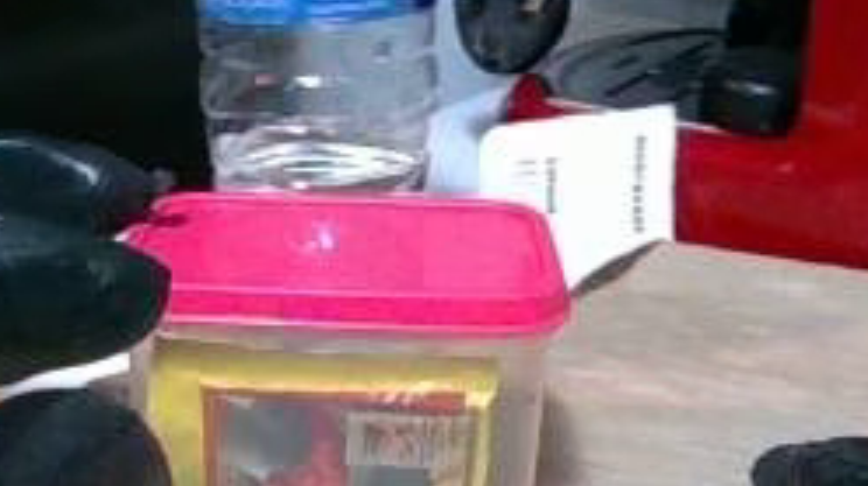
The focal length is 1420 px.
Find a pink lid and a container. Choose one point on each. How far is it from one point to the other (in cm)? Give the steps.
Pink lid: at (334, 263), depth: about 29.1 cm
Container: at (344, 354), depth: about 27.8 cm
Gap in the image plane: about 1.9 cm
Depth gap = 29.1 - 27.8 = 1.3 cm
Distance = sqrt(gap in the image plane^2 + depth gap^2) = sqrt(1.9^2 + 1.3^2) = 2.3 cm
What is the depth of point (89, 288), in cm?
21.7
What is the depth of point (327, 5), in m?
0.352
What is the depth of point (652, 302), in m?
0.444
